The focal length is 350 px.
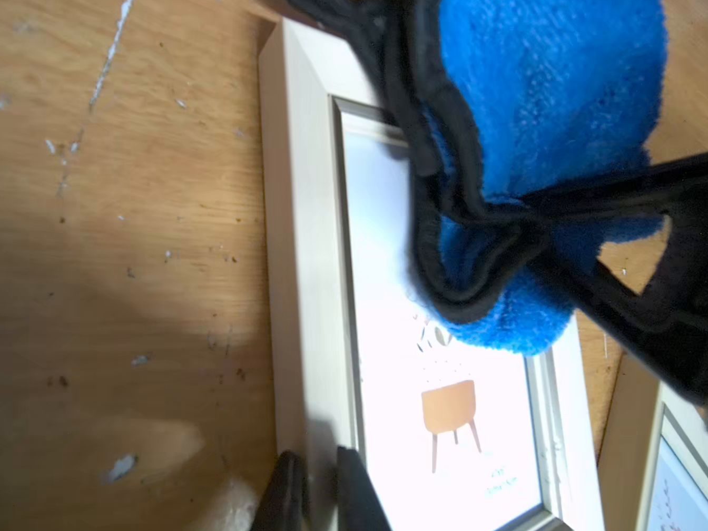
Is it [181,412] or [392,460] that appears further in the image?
[392,460]

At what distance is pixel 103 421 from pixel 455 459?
0.117 metres

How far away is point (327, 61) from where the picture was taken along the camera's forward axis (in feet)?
0.368

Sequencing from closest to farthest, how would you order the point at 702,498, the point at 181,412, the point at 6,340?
the point at 6,340 → the point at 181,412 → the point at 702,498

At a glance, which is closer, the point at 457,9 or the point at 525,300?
the point at 457,9

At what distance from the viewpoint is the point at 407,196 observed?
13.3 centimetres

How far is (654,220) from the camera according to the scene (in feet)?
0.426

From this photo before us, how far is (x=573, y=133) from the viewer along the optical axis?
0.125 metres

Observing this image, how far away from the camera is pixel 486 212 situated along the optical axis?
0.121 m

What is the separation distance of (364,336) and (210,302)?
0.050 meters

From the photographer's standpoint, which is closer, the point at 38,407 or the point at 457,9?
the point at 38,407

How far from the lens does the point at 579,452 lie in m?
0.171

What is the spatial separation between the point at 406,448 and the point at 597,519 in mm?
112

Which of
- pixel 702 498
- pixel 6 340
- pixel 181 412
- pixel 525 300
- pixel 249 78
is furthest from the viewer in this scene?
pixel 702 498

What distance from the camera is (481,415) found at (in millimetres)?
146

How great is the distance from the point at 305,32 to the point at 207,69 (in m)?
0.032

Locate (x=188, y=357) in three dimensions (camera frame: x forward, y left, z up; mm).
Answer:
(93, 46, -24)

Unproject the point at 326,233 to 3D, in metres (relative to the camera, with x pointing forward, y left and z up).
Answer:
(0.105, 0.009, 0.009)

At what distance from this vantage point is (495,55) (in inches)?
4.53

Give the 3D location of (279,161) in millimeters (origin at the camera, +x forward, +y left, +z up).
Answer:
(104, 23, 29)

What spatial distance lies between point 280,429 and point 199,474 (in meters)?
0.024

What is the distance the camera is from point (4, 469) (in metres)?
0.068

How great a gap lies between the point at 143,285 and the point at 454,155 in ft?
0.331
